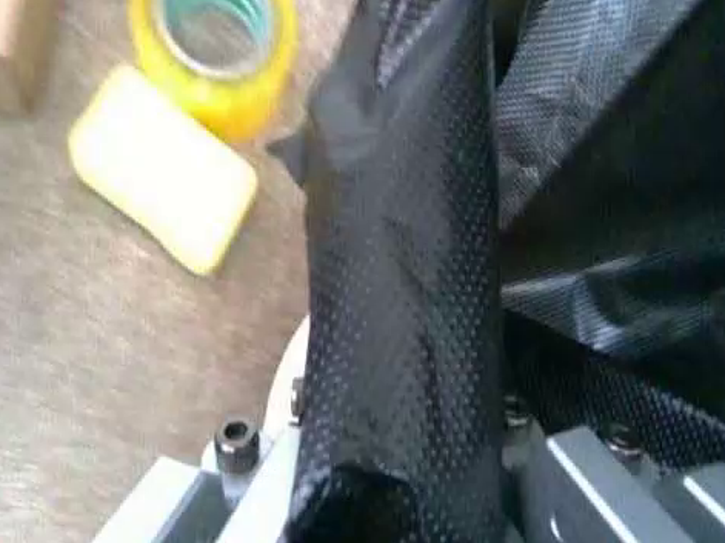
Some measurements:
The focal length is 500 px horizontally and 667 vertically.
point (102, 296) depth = 32.8 centimeters.
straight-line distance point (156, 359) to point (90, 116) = 12.7 centimeters.
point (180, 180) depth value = 33.6 centimeters.
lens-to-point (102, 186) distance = 32.6 centimeters.
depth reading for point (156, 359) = 33.0 centimeters.
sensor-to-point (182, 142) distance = 34.1 centimeters.
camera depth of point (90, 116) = 32.4 centimeters.
